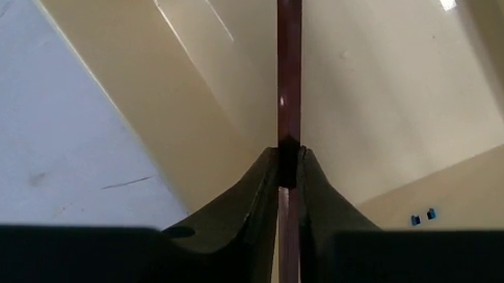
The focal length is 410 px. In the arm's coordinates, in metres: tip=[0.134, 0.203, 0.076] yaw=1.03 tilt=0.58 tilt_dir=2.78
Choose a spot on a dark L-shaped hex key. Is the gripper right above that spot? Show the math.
Dark L-shaped hex key: pixel (289, 11)
Going straight down, the gripper lands at: (289, 155)
Error right in the image ≈ 0.001 m
Error up in the image ≈ 0.052 m
Image right, in the arm's axes = (cos(yaw), sin(yaw)) = (cos(1.03), sin(1.03)) = (0.515, 0.857)
Image up, in the arm's axes = (-sin(yaw), cos(yaw)) = (-0.857, 0.515)
Move = error right · image right + error up · image up = 0.001 · (0.515, 0.857) + 0.052 · (-0.857, 0.515) = (-0.044, 0.028) m
Target = tip + move = (0.134, 0.203) + (-0.044, 0.028) = (0.090, 0.231) m
Distance to move = √((-0.044)² + 0.028²) = 0.052 m
Lined up (within 0.02 m)? 0.052 ≥ 0.02, so no
